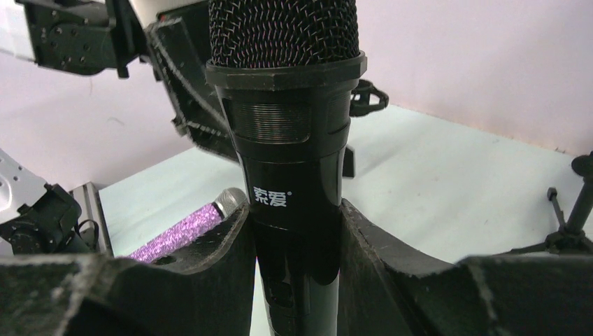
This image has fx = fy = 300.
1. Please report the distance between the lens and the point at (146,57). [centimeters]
approx. 28.8 centimeters
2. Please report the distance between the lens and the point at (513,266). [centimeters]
approx. 3.3 centimeters
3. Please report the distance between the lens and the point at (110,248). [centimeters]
approx. 52.9 centimeters
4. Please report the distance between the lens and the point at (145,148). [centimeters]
approx. 77.7 centimeters
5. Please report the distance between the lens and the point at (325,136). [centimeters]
approx. 9.0 centimeters
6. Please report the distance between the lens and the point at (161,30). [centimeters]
approx. 19.0 centimeters
